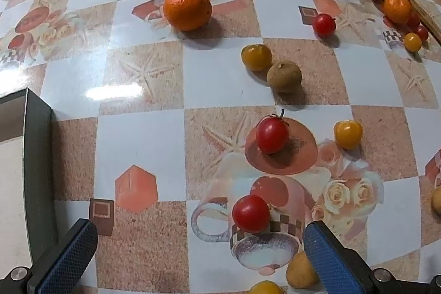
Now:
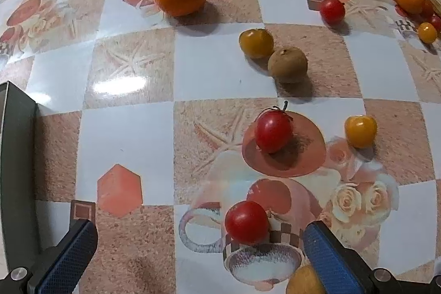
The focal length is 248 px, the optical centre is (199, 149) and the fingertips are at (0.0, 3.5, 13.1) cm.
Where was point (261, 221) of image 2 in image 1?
[263, 213]
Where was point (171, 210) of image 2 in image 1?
[184, 205]
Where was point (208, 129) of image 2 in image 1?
[215, 133]
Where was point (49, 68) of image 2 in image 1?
[62, 76]
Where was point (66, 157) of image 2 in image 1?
[83, 159]
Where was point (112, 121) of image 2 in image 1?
[127, 126]
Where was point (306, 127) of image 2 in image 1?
[300, 131]
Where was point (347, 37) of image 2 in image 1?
[337, 49]
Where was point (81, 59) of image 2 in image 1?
[94, 68]
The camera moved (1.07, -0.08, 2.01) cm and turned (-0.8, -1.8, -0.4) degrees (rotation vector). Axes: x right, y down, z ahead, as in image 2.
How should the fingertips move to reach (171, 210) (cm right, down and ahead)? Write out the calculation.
Same point in image 1: (184, 205)
Lens distortion: small
With the camera's turn undone = (184, 205) rotated by (0.8, 1.8, 0.4) degrees = (191, 201)
Parallax in x = 191 - 171 = 20 px
Pixels from centre = 191 - 199 = -8 px
Depth = (focal length · move right - pixels from centre · move ahead) / parallax = (248 · 1.07 - (-8) · 2.01) / 20 = (265.36 - (-16.08)) / 20 = 281.44 / 20 = 14.1 cm
Right of the camera = (x - centre x) · depth / focal length = (171 - 199) · 14.1 / 248 = -1.6 cm
Down from the camera = (y - centre y) · depth / focal length = (210 - 149) · 14.1 / 248 = 3.5 cm
Offset = (right, down, depth) - fingertips = (-1.6, 3.5, 14.1) - (0.0, 3.5, 13.1) = (-1.6, 0.0, 1.0) cm
Between the fingers? maybe
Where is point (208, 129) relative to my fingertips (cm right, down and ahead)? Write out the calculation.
Same point in image 1: (215, 133)
Lens distortion: small
With the camera's turn undone = (215, 133) rotated by (0.8, 1.8, 0.4) degrees = (223, 130)
Parallax in x = 223 - 208 = 15 px
Pixels from centre = 223 - 199 = 24 px
Depth = (focal length · move right - pixels from centre · move ahead) / parallax = (248 · 1.07 - 24 · 2.01) / 15 = (265.36 - 48.24) / 15 = 217.12 / 15 = 14.5 cm
Right of the camera = (x - centre x) · depth / focal length = (208 - 199) · 14.5 / 248 = 0.5 cm
Down from the camera = (y - centre y) · depth / focal length = (129 - 149) · 14.5 / 248 = -1.2 cm
Offset = (right, down, depth) - fingertips = (0.5, -1.2, 14.5) - (0.0, 3.5, 13.1) = (0.5, -4.7, 1.4) cm
Between the fingers? no
